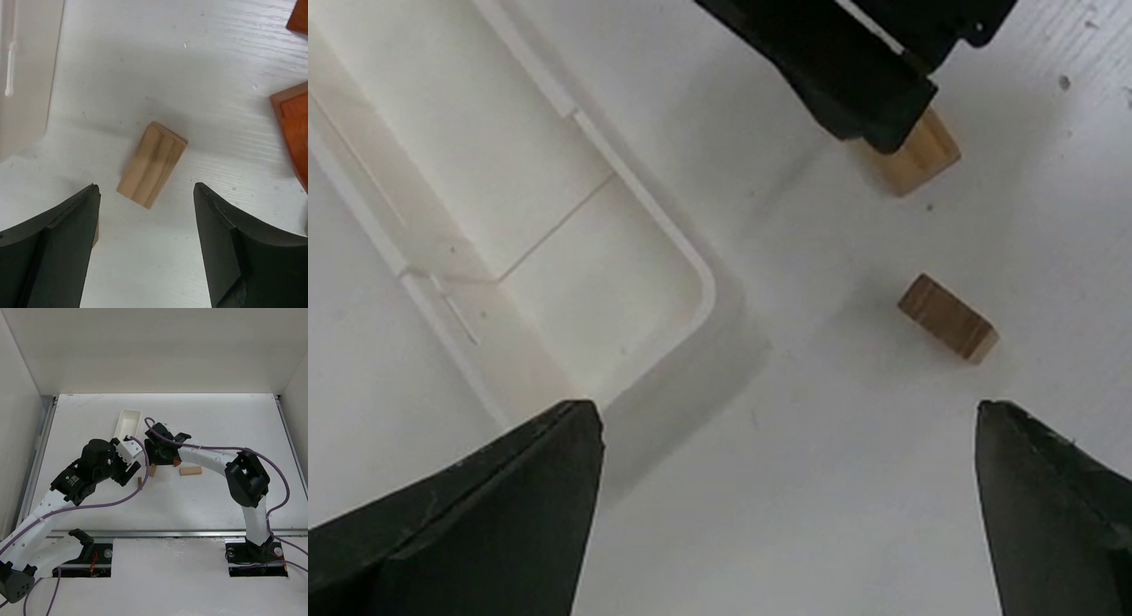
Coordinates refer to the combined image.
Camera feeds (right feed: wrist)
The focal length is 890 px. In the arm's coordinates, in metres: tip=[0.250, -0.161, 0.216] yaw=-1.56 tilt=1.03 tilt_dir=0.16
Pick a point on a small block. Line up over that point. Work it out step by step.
Small block: pixel (946, 316)
Spot straight below the gripper: (932, 425)
Gap right in the picture ≈ 0.013 m
Gap up in the picture ≈ 0.035 m
Picture right, in the arm's axes = (cos(yaw), sin(yaw)) = (cos(-1.56), sin(-1.56)) = (0.011, -1.000)
Picture up, in the arm's axes = (-sin(yaw), cos(yaw)) = (1.000, 0.011)
Move = gap right × picture right + gap up × picture up = 0.013 × (0.011, -1.000) + 0.035 × (1.000, 0.011) = (0.035, -0.013) m
Goal = tip + move = (0.250, -0.161) + (0.035, -0.013) = (0.285, -0.174) m
Length of the move = √(0.035² + (-0.013)²) = 0.037 m
Lined up to begin with (within 0.02 m)? 0.037 ≥ 0.02, so no
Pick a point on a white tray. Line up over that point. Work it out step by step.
White tray: pixel (377, 14)
Spot straight below the gripper: (932, 425)
Gap right in the picture ≈ -0.255 m
Gap up in the picture ≈ 0.196 m
Picture right, in the arm's axes = (cos(yaw), sin(yaw)) = (cos(-1.56), sin(-1.56)) = (0.011, -1.000)
Picture up, in the arm's axes = (-sin(yaw), cos(yaw)) = (1.000, 0.011)
Move = gap right × picture right + gap up × picture up = -0.255 × (0.011, -1.000) + 0.196 × (1.000, 0.011) = (0.193, 0.257) m
Goal = tip + move = (0.250, -0.161) + (0.193, 0.257) = (0.443, 0.096) m
Length of the move = √(0.193² + 0.257²) = 0.321 m
Lined up to begin with (within 0.02 m)? 0.321 ≥ 0.02, so no
